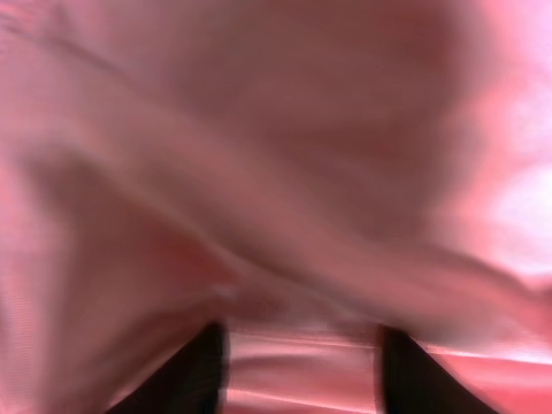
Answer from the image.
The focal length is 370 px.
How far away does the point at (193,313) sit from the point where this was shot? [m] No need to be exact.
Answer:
0.09 m
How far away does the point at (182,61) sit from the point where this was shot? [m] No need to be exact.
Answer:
0.08 m
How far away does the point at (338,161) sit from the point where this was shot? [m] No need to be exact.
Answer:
0.09 m
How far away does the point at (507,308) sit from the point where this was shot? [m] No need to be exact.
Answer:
0.10 m
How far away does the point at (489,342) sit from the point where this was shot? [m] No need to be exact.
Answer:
0.10 m
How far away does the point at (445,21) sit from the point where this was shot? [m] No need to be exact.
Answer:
0.08 m
